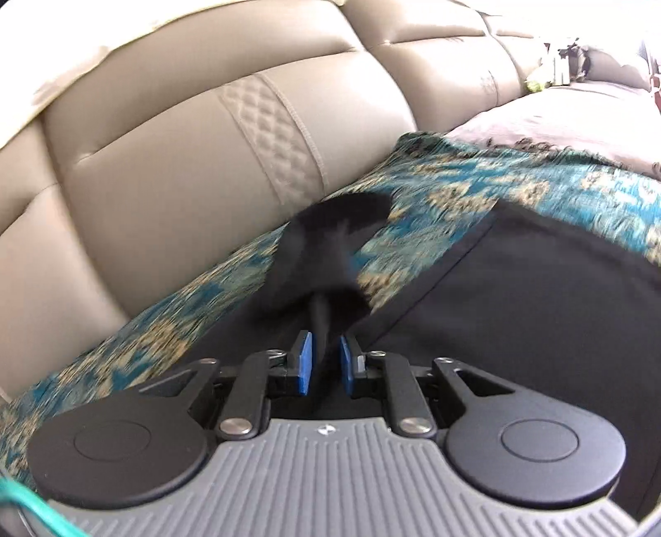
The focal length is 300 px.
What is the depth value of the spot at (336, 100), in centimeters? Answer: About 48.8 centimeters.
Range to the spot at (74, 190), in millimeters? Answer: About 343 millimeters.
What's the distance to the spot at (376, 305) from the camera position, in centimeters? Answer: About 19.2 centimeters.
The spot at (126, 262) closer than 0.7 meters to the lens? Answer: Yes.
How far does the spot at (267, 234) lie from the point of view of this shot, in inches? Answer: About 16.2 inches.
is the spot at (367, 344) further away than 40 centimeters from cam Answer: No.
